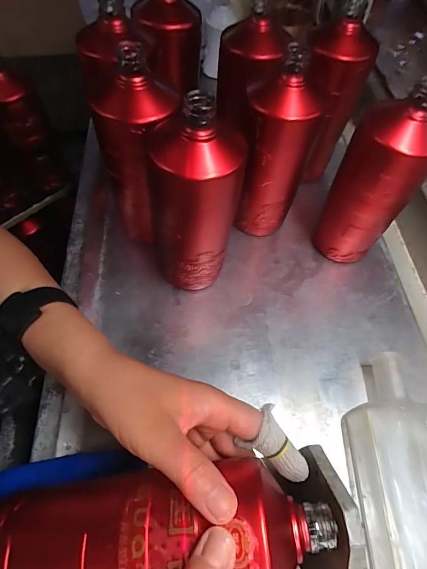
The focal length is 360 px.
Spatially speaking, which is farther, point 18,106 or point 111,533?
point 18,106

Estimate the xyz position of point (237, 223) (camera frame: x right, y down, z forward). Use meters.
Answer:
(0.032, -0.079, 0.461)

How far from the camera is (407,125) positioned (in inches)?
12.64

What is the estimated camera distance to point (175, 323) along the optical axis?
400 millimetres

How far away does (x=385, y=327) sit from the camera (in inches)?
16.45

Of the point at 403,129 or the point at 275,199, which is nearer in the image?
the point at 403,129

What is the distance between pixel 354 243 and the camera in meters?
0.424

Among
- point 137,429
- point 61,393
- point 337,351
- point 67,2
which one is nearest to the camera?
point 137,429

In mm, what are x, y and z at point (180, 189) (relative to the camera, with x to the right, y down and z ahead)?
(-27, -78, 294)

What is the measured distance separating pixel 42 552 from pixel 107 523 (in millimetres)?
42

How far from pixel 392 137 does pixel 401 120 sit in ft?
0.049

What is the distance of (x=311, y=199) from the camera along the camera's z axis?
1.749 feet

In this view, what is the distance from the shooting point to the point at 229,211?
12.70 inches

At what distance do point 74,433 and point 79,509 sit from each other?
115 mm

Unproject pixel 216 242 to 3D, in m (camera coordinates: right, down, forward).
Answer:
(0.003, -0.040, 0.347)

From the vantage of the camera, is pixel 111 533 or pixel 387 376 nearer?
pixel 111 533

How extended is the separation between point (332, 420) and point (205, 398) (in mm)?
198

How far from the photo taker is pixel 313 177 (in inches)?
21.07

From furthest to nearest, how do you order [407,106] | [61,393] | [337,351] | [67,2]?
1. [67,2]
2. [337,351]
3. [61,393]
4. [407,106]

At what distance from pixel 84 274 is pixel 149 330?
0.106m

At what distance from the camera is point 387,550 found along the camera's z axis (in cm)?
27.7

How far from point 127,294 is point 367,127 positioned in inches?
12.02

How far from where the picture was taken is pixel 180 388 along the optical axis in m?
0.232
